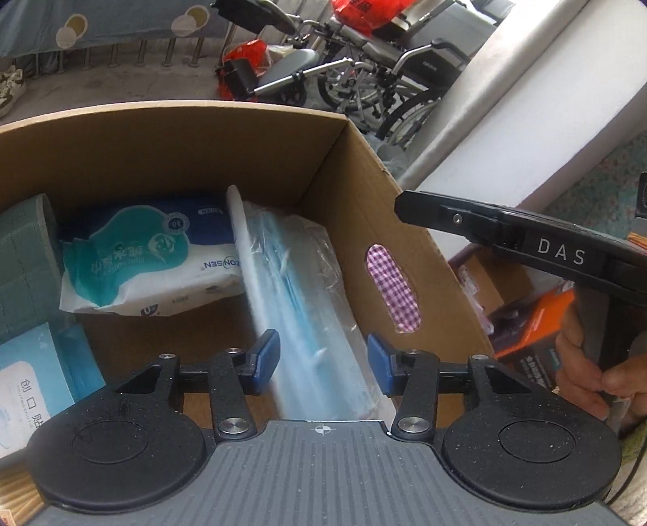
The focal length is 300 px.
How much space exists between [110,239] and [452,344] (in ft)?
0.842

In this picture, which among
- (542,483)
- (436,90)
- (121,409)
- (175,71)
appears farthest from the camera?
(175,71)

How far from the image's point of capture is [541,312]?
778mm

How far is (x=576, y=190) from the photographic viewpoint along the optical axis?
0.939 m

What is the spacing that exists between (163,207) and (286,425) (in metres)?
0.196

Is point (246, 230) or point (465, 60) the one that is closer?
point (246, 230)

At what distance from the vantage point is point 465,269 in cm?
100.7

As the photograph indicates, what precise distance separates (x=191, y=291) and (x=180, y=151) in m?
0.099

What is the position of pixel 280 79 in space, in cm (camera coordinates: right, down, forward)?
(-12.9, -55.1, 76.4)

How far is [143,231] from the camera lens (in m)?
0.183

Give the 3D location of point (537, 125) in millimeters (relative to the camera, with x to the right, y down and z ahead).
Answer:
(599, -399, 628)

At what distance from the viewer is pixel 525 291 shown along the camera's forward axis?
100.2 centimetres

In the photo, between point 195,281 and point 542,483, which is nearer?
point 542,483

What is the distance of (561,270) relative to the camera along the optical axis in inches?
3.39

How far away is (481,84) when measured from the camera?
0.718 metres

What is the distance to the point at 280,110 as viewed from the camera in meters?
0.201

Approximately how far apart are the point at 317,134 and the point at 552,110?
787 millimetres

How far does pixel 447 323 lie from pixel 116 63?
5.524ft

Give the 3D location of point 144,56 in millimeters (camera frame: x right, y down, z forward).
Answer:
(-889, -1042, 1030)

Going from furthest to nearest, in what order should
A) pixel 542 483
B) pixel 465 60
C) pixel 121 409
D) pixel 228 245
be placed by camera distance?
pixel 465 60
pixel 228 245
pixel 121 409
pixel 542 483

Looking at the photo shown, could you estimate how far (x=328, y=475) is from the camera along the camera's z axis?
4.4cm

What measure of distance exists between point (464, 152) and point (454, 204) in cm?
88.9

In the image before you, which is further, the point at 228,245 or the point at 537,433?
the point at 228,245
